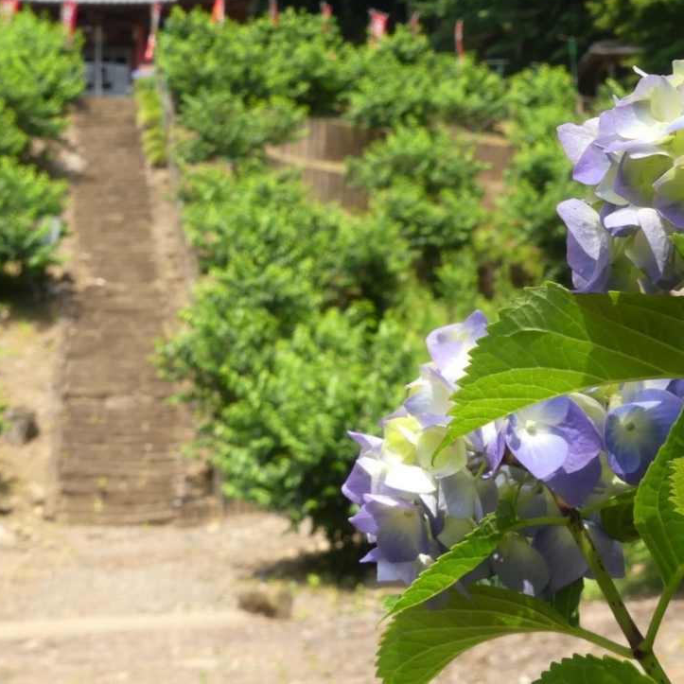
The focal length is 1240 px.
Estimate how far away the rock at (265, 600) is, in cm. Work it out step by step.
Endpoints: (237, 598), (293, 603)
Physical span ≈ 30.7 cm
Apparent span = √((293 - 237)² + (603 - 598)²) = 56 px
Distance from the camera = focal length × physical span / apparent span = 1240 × 30.7 / 56 = 679.8 cm
